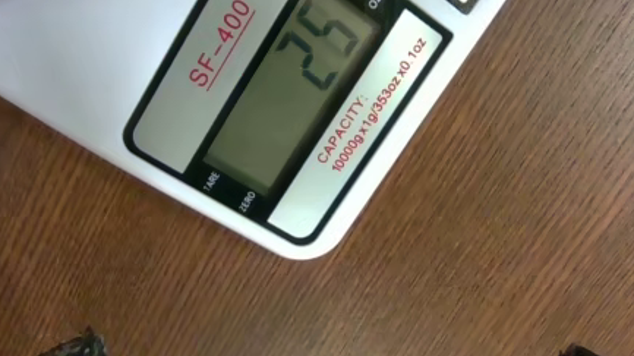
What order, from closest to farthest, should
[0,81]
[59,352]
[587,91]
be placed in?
[59,352], [0,81], [587,91]

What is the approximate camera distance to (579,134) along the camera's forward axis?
139mm

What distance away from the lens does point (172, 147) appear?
12.1cm

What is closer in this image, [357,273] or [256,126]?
[256,126]

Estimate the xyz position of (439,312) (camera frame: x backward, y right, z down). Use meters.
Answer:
(-0.150, 0.040, 0.044)

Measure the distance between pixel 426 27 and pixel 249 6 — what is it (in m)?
0.04

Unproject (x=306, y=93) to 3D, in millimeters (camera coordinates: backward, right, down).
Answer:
(-121, -2, -21)

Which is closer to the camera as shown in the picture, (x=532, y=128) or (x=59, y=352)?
(x=59, y=352)

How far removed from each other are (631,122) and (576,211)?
31 mm

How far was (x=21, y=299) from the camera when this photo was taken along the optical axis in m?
0.15

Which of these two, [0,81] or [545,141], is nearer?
[0,81]

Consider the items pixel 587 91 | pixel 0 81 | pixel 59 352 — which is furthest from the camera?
pixel 587 91

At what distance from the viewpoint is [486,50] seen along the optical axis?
0.14 m

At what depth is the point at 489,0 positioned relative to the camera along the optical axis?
12.0 centimetres

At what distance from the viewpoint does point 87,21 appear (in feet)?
0.37

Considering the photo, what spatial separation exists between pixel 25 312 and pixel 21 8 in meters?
0.09

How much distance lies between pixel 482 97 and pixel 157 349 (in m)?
0.13

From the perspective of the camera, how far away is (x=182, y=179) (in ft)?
0.40

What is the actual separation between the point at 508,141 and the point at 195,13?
94mm

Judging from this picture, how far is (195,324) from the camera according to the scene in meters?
0.15

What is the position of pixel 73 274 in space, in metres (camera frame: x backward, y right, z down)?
(-0.150, -0.075, 0.030)

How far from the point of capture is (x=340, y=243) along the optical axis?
146 millimetres

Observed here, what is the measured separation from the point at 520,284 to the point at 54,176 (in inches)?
5.79
